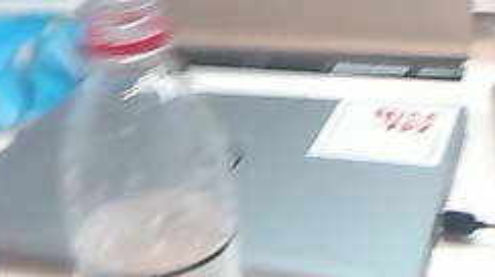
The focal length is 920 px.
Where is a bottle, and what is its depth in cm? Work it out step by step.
Position in the image: (147, 153)
Endpoints: (68, 222), (234, 202)
Size in the image = √((234 − 68)² + (222 − 202)²) = 167 px
Real size ≈ 6.3 cm
Distance from the camera = focal length × real size ÷ size in the image = 920 × 6.3 ÷ 167 = 34.7 cm
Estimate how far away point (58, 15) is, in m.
0.93
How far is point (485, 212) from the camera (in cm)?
59.5
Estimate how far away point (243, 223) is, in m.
0.56
